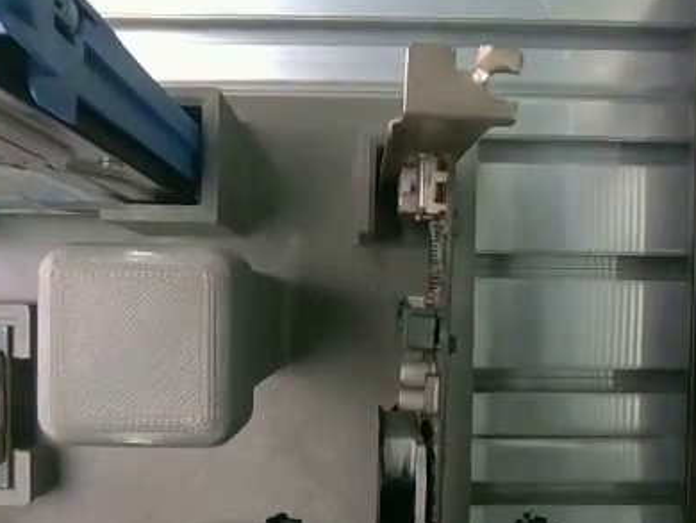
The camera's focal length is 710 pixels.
Input: As seen in the photo, which lies farther from the camera: the surface at <589, 259> or the silvery end bracket at <445, 86>?
Output: The surface at <589, 259>.
Input: As seen in the photo, which lies farther from the camera: the surface at <439, 331> or the surface at <684, 288>?
Output: The surface at <684, 288>.
Input: As seen in the photo, which lies farther from the camera: the surface at <386, 175> or the surface at <245, 224>?
Output: The surface at <245, 224>.
